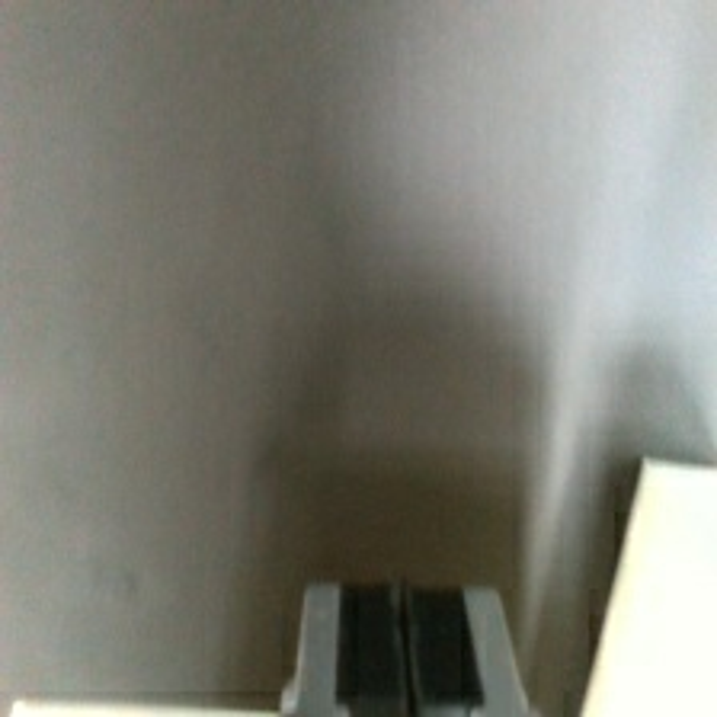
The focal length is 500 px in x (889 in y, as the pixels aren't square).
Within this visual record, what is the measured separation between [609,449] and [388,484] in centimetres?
5.4

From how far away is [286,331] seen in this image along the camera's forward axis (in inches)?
4.39

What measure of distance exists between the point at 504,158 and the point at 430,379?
0.032 m

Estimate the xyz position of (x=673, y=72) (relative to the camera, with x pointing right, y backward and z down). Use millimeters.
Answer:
(61, -100, -31)

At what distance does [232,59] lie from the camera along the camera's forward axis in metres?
0.096

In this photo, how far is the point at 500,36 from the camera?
9.7cm

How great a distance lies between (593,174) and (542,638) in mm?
73

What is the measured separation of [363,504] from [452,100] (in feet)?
0.189

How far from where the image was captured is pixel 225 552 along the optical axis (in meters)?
0.126

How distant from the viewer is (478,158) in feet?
0.338

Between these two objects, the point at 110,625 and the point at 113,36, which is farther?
the point at 110,625

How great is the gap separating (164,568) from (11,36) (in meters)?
0.073

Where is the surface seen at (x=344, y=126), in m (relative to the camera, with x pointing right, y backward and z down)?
(-0.004, -0.100, -0.025)

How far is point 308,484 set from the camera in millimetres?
122

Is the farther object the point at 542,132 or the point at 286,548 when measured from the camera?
the point at 286,548

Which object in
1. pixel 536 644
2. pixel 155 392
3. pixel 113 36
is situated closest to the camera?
pixel 113 36

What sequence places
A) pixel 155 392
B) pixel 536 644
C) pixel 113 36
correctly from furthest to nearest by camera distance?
pixel 536 644 → pixel 155 392 → pixel 113 36

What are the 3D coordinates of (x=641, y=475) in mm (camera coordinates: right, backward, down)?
(67, -122, 17)

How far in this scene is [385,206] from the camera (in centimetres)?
10.5

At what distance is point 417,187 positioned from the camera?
0.342 feet

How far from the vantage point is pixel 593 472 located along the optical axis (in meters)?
0.125

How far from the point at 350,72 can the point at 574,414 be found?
69 millimetres
